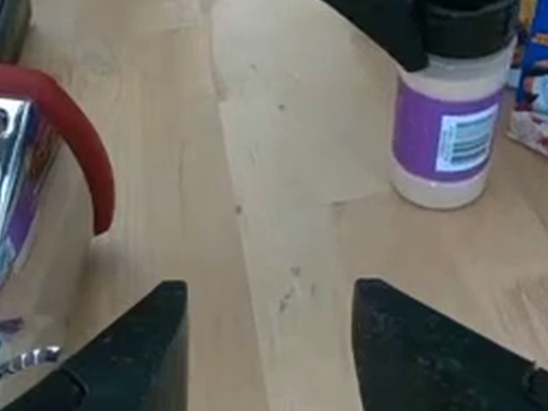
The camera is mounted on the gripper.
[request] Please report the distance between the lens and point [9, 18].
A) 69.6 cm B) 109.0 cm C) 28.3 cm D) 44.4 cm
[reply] D
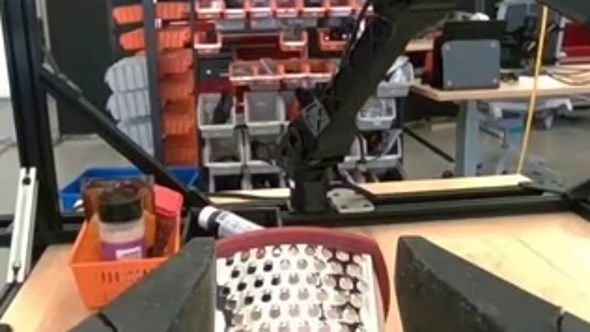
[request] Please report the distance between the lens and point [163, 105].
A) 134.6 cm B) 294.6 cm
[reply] B
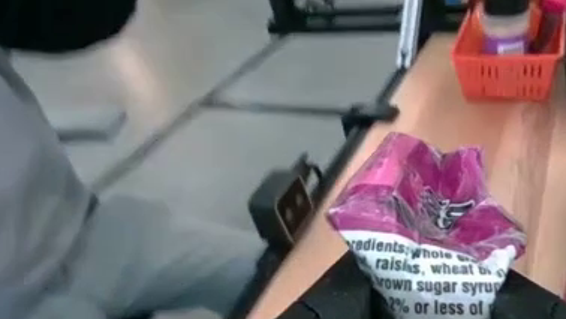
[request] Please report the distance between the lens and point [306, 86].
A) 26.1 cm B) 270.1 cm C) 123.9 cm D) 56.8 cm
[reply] B
